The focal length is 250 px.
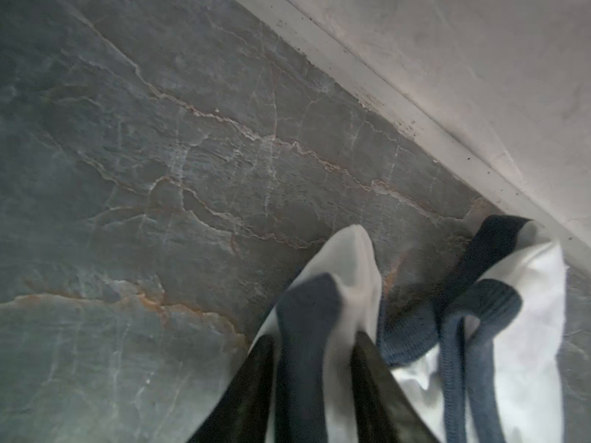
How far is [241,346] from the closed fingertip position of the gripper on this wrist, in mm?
28

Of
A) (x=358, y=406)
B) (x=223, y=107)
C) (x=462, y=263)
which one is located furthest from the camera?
(x=462, y=263)

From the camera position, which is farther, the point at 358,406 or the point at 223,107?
the point at 223,107

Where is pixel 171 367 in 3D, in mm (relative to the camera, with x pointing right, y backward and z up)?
(-45, -97, -50)

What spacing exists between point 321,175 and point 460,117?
0.09 m

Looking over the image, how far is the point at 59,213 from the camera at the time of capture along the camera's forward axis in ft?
0.30

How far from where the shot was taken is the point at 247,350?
0.336 ft

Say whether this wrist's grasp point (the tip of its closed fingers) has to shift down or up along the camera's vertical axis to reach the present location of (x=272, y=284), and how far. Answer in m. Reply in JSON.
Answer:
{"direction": "up", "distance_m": 0.024}

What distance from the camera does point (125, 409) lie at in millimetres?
93

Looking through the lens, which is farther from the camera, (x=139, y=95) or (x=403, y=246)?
(x=403, y=246)

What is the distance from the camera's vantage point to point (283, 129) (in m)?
0.11

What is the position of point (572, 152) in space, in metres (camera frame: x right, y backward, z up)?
(0.141, -0.116, 0.033)

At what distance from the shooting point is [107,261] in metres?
0.09

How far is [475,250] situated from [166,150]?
154mm

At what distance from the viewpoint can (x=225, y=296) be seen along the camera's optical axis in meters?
0.10

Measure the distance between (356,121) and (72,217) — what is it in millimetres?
119

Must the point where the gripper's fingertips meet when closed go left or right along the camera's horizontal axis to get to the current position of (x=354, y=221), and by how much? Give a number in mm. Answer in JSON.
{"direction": "right", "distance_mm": 21}

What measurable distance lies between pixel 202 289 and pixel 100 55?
0.297 feet

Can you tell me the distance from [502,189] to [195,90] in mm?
168

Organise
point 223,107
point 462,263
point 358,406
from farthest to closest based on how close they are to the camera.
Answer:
point 462,263 → point 223,107 → point 358,406

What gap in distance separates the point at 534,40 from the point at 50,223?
7.33 inches

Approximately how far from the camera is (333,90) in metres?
0.12

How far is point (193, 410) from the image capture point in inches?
3.83

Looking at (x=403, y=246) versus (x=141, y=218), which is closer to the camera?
(x=141, y=218)

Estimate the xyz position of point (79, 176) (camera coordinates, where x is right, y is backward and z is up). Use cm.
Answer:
(-7.6, -9.3, 1.5)

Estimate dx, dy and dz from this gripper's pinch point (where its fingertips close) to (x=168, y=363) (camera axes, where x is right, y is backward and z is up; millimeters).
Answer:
(-53, 0, -1)

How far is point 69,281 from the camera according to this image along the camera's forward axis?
9.1cm
